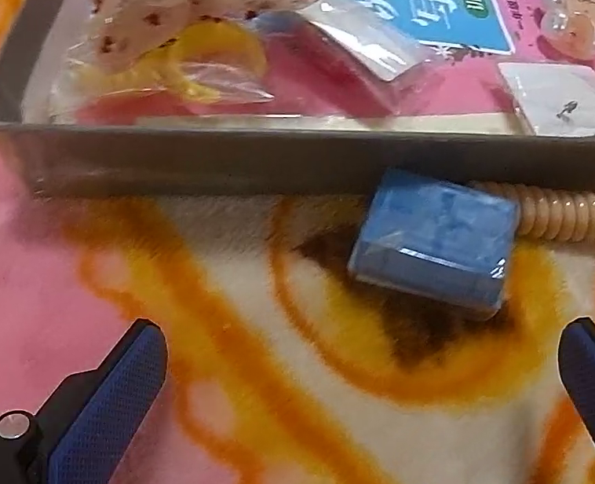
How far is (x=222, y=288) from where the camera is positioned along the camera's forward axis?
141mm

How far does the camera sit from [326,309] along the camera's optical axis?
140 millimetres

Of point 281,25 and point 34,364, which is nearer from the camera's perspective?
point 34,364

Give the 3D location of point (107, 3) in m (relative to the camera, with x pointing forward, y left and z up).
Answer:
(0.125, 0.059, 0.069)

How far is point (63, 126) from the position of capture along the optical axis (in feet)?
0.387

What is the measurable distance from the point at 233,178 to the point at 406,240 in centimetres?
5.5

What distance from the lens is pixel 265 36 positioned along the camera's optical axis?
6.91 inches

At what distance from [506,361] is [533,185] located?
0.199 feet

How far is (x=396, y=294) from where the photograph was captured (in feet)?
0.467

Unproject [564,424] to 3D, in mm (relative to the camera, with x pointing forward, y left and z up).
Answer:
(124, -79, -58)

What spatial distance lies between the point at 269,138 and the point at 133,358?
64 mm

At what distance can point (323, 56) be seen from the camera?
167 mm

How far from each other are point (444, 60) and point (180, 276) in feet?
0.451

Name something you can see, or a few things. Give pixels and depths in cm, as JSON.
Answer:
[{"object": "small blue box", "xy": [431, 243], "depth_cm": 12.3}, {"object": "grey cardboard tray", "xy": [360, 168], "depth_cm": 13.9}]

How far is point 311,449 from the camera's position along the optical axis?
0.398 feet

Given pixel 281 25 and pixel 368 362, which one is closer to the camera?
pixel 368 362

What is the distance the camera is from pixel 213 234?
0.149 m

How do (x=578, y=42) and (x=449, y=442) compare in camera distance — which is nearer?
(x=449, y=442)
